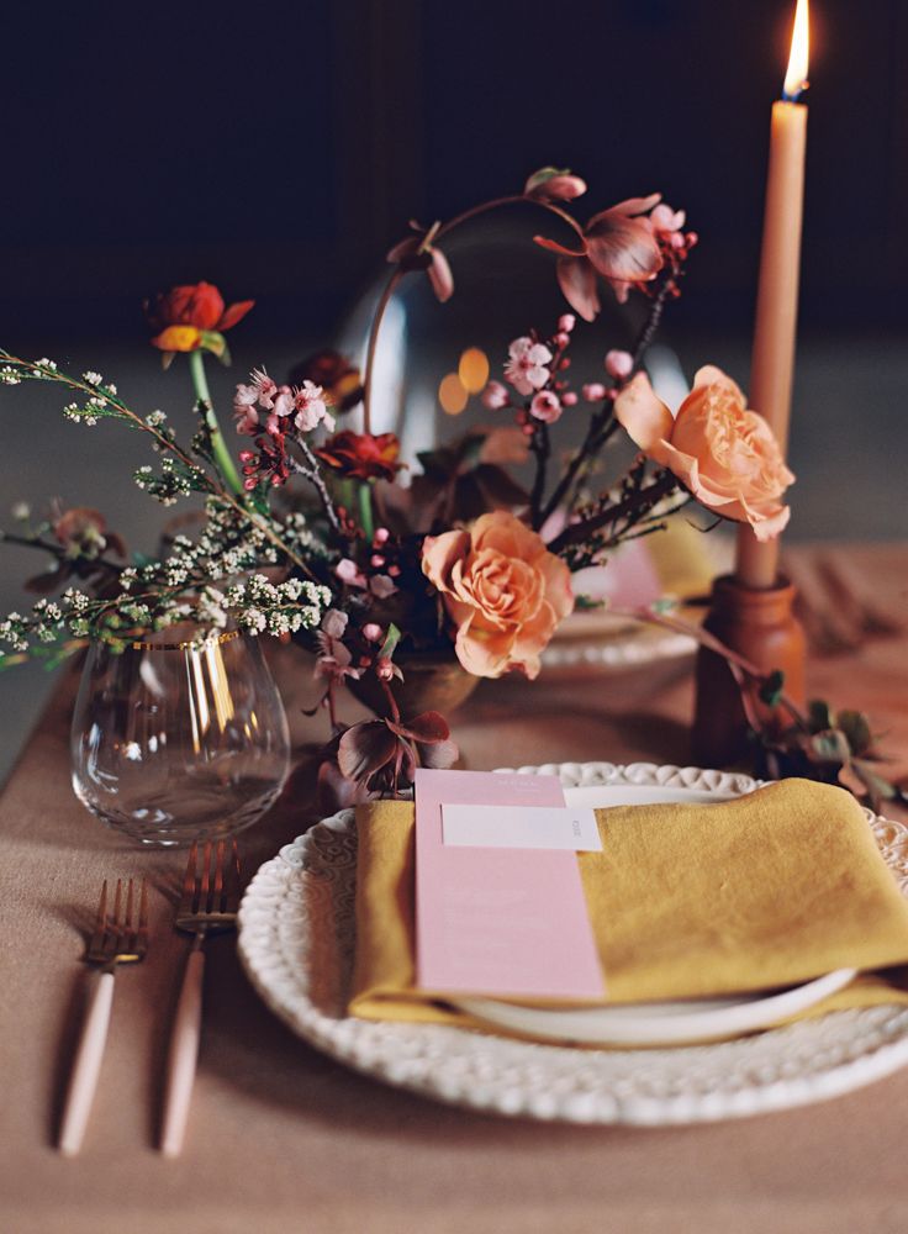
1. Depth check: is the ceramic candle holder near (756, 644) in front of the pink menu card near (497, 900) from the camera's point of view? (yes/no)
no
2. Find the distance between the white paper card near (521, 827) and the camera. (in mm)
895
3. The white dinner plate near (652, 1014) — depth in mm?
787
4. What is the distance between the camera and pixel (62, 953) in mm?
877
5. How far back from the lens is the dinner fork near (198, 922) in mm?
889
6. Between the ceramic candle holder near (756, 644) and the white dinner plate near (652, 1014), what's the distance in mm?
360
